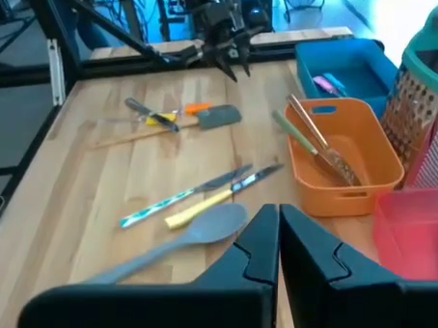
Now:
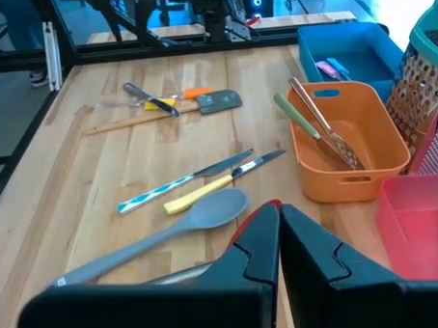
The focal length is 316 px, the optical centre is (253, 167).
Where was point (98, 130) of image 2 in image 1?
[101, 145]
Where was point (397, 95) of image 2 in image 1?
[391, 112]
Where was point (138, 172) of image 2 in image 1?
[140, 186]
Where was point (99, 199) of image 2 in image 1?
[102, 213]
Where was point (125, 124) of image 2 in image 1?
[127, 139]
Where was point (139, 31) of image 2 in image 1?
[140, 47]
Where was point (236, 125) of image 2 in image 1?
[236, 140]
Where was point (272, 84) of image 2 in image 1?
[270, 99]
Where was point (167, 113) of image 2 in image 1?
[168, 128]
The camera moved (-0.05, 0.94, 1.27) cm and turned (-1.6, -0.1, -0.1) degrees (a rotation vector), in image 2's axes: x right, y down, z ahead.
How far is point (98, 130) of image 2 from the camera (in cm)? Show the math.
Same point in image 1: (101, 145)
Lens distortion: small
With the camera's turn undone = (101, 145) rotated by (1.6, 0.1, 0.1) degrees = (101, 136)
Disparity in y = 136 - 130 = 6 px, too small to triangulate
Depth: about 58.3 cm
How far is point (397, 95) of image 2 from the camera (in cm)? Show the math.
Same point in image 1: (391, 112)
Lens distortion: small
With the camera's turn undone = (391, 112) rotated by (1.6, 0.1, 0.1) degrees = (392, 103)
Disparity in y = 103 - 95 = 8 px, too small to triangulate
Depth: about 45.5 cm
